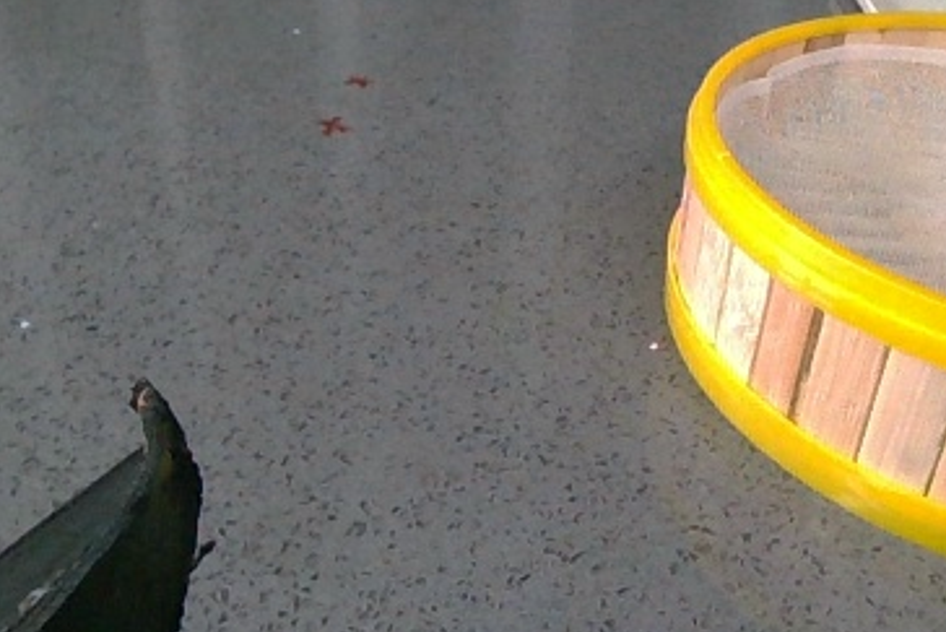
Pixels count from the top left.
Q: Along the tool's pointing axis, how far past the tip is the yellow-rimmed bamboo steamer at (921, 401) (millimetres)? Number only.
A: 111
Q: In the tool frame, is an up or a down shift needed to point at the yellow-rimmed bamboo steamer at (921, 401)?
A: down
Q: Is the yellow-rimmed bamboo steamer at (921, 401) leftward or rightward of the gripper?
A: right
